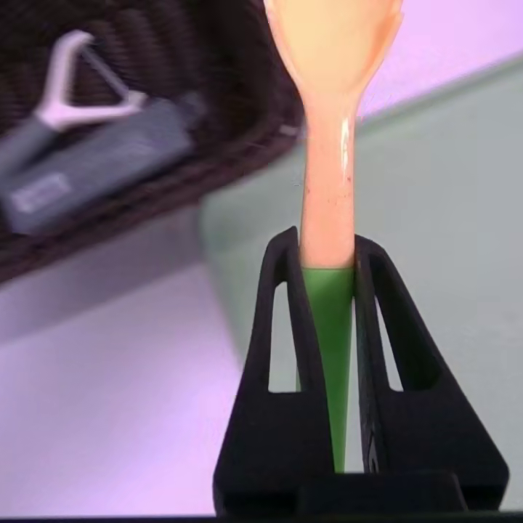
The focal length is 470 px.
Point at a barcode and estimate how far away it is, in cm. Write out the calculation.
Location: (38, 195)
Opposite edges: (14, 206), (67, 181)
Size in pixels = √((67 − 14)² + (206 − 181)²) = 59 px
Actual size ≈ 3.8 cm
Distance from the camera = focal length × actual size ÷ size in pixels = 470 × 3.8 ÷ 59 = 30.3 cm
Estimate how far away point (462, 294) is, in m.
0.283
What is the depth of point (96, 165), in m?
0.289
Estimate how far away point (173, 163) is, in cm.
29.4
